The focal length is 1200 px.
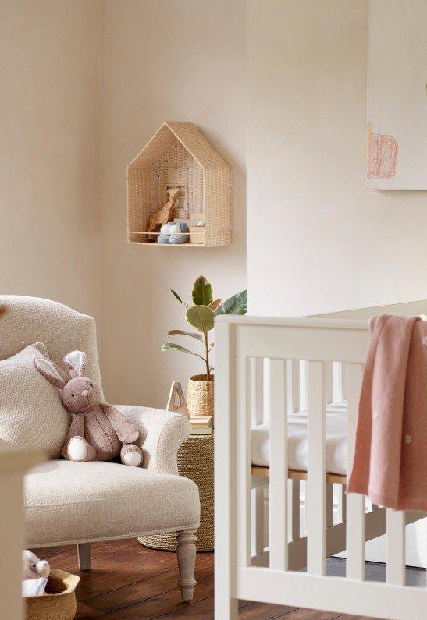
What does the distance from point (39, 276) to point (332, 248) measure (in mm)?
1359

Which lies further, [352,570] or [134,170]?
[134,170]

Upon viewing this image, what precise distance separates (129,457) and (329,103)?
1.23 metres

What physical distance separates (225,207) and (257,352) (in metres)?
1.95

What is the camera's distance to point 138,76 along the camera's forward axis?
15.3ft

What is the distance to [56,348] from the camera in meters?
3.54

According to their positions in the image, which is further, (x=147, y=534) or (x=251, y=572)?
(x=147, y=534)

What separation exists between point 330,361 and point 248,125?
148 cm

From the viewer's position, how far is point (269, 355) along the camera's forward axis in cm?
249

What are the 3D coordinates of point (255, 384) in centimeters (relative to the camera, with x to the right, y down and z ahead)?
(11, 19, 303)

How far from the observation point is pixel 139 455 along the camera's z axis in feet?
10.7

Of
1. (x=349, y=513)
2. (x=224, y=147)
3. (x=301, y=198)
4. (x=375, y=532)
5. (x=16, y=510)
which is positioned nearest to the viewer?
(x=16, y=510)

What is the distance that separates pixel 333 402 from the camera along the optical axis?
10.5ft

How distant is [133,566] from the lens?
11.5 ft

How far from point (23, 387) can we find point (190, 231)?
135 cm

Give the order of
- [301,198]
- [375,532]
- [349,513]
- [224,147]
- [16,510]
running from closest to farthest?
1. [16,510]
2. [349,513]
3. [375,532]
4. [301,198]
5. [224,147]

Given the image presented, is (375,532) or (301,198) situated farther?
(301,198)

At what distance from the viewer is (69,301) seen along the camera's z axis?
4.68 meters

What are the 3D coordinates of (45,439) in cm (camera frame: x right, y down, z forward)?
(-45, 35, 327)

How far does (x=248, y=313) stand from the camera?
12.6 ft

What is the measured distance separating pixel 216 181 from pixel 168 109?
0.42 m

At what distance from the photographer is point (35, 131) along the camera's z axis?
447 centimetres

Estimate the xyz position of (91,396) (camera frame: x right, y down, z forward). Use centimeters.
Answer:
(-34, 24, 335)
